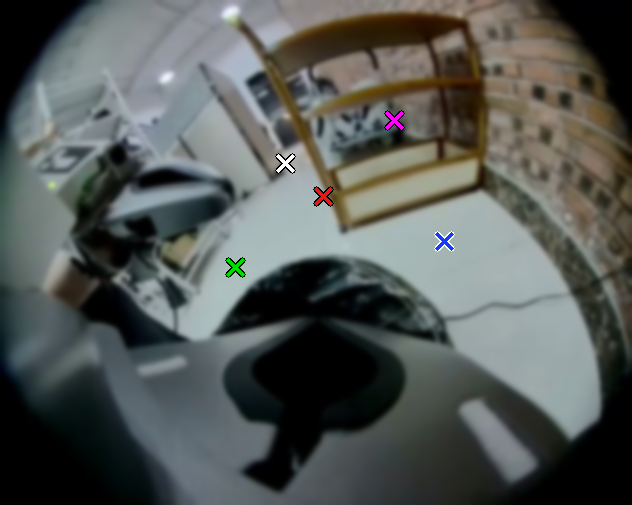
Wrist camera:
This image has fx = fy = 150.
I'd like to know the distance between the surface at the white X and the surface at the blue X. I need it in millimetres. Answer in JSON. {"value_mm": 2677}
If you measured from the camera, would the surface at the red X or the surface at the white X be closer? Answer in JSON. {"value": "surface at the red X"}
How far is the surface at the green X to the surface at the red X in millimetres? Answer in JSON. {"value_mm": 707}
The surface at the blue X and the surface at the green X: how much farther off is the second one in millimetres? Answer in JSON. {"value_mm": 422}
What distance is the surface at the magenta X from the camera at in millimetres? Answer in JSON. {"value_mm": 920}
